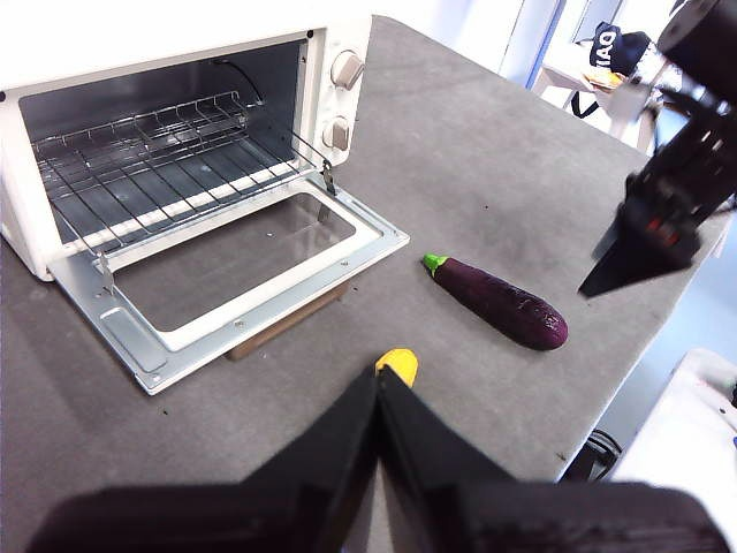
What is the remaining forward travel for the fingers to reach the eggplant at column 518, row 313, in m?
Approximately 0.365 meters.
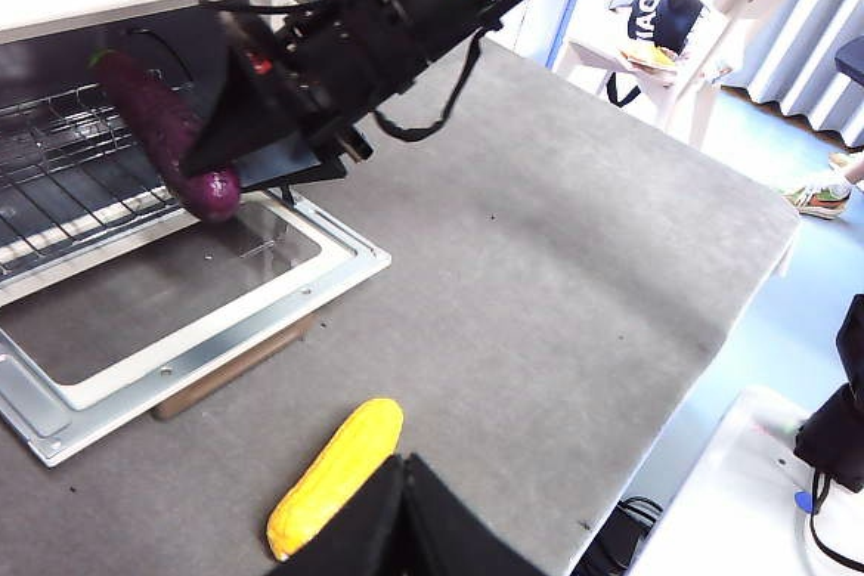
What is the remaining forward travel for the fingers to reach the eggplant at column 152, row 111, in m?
Approximately 0.355 meters.
